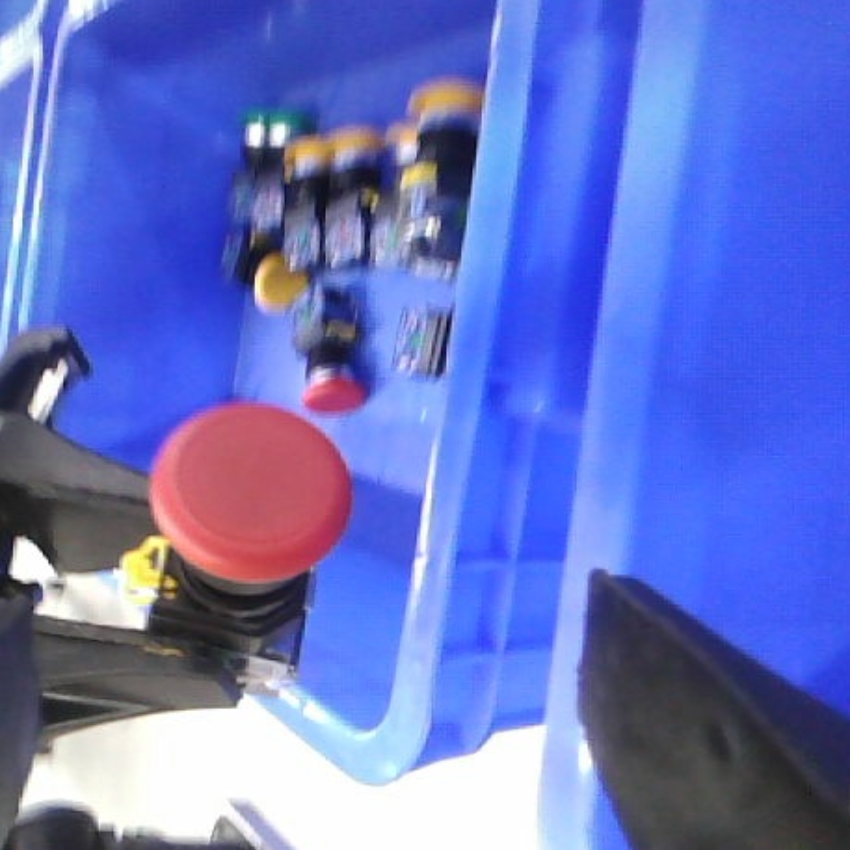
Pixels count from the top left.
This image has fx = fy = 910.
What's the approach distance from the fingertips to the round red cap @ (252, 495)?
The round red cap @ (252, 495) is 5.0 centimetres ahead.
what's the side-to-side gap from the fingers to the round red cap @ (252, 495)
Should be 0.9 centimetres to the left.
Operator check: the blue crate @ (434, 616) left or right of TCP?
Should be right.
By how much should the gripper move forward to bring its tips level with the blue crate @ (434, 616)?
10.7 centimetres more.
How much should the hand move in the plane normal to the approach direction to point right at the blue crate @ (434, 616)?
In gripper coordinates, pointing the fingers straight at the blue crate @ (434, 616) calls for a shift of 3.6 centimetres to the right and 6.6 centimetres down.
